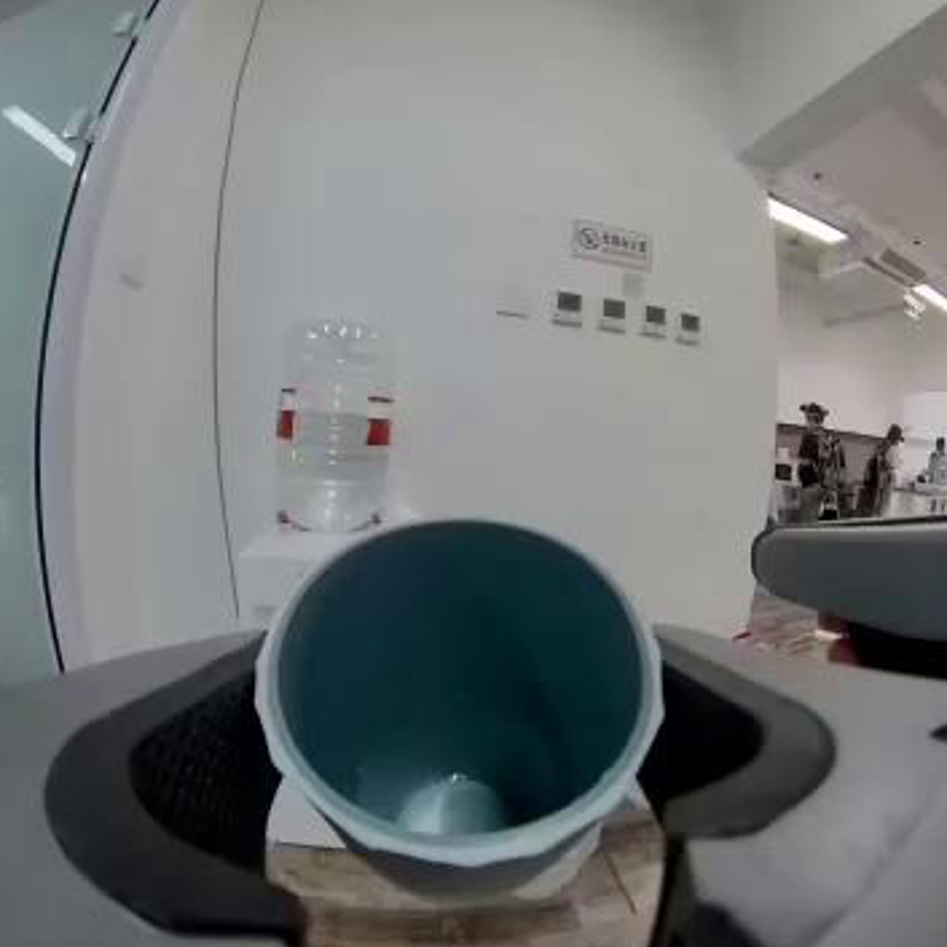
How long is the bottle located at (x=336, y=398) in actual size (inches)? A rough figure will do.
17

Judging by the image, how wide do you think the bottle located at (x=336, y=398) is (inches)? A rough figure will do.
9

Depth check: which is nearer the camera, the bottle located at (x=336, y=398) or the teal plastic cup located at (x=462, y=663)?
teal plastic cup

